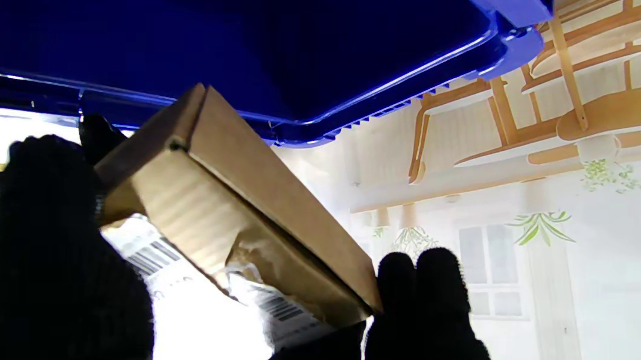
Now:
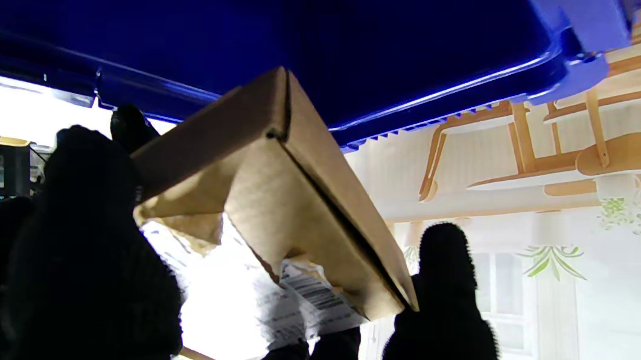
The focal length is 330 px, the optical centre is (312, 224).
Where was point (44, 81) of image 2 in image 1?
[32, 107]
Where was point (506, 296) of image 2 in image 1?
[500, 267]
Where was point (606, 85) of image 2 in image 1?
[579, 49]
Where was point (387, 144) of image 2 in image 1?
[372, 130]
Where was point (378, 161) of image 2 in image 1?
[365, 148]
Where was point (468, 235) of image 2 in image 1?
[459, 211]
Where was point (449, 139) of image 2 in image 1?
[432, 119]
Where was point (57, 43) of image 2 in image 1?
[40, 72]
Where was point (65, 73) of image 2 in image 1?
[50, 99]
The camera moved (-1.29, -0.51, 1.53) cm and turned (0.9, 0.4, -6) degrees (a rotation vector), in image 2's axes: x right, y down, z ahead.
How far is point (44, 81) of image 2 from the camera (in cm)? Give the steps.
Same point in image 1: (32, 107)
Lens distortion: small
Without the rotation = (32, 107) rotated by (-0.9, -0.4, 6) degrees = (43, 83)
Parallax in y = 83 - 81 = 2 px, too small to triangulate
Depth: about 15.8 cm
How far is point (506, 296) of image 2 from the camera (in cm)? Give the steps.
Same point in image 1: (500, 267)
Lens distortion: small
Without the rotation = (500, 267) rotated by (-0.9, -0.4, 6) degrees = (492, 291)
Parallax in x = 492 - 506 = -14 px
Pixels from centre = 492 - 312 = 180 px
Depth = (focal length * move right - pixels from centre * move ahead) / parallax = (330 * (-1.29) - 180 * 1.53) / (-14) = (-425.7 - 275.4) / (-14) = -701.1 / (-14) = 50.1 cm
